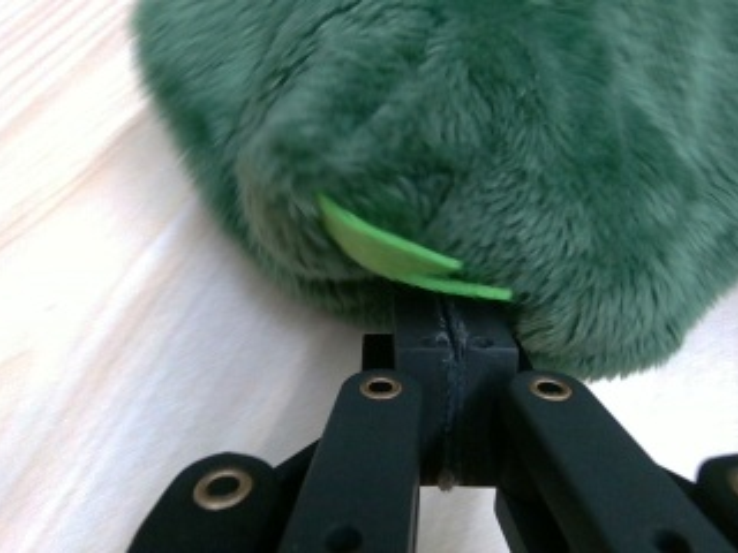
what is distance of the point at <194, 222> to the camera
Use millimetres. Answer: The depth is 135mm.
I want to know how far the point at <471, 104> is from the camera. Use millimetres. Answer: I'd say 90mm.
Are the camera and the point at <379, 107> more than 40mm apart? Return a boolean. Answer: true
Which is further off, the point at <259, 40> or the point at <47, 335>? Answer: The point at <47, 335>, it's more distant.
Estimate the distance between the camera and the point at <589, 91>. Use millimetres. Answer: 92mm.
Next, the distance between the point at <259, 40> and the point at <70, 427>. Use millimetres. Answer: They're about 90mm apart.
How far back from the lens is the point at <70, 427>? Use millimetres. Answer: Its depth is about 111mm.
